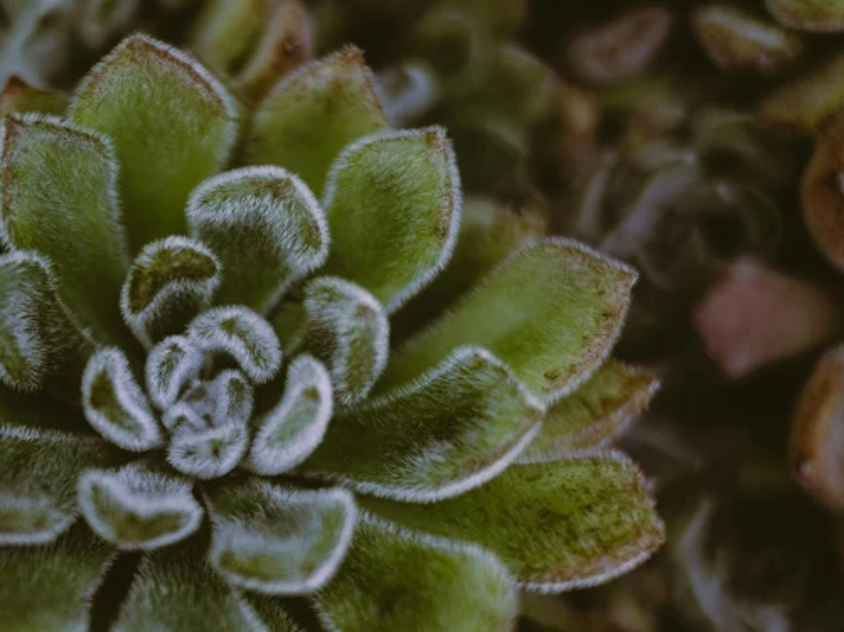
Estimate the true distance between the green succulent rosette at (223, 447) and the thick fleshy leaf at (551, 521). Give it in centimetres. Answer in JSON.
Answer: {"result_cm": 3.9}
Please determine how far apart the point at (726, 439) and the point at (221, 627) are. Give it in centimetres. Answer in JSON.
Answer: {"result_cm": 9.6}
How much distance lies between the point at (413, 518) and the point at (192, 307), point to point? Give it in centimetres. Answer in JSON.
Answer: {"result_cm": 3.6}
